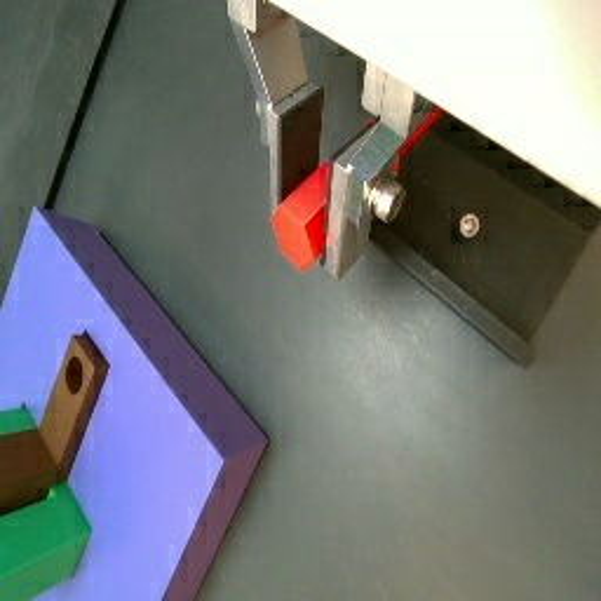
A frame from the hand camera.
1. Based on this photo, what's the distance between the spot at pixel (510,527) and the spot at pixel (407,564) (inches)?
2.2in
2. Is the spot at pixel (203,397) nearer the camera than the spot at pixel (538,468), or is it the reverse?
the spot at pixel (538,468)
3. Measured from the camera, is the spot at pixel (43,97) farther than the spot at pixel (510,527)?
yes
4. Depth reading at the spot at pixel (397,550) (inches)?
8.2in
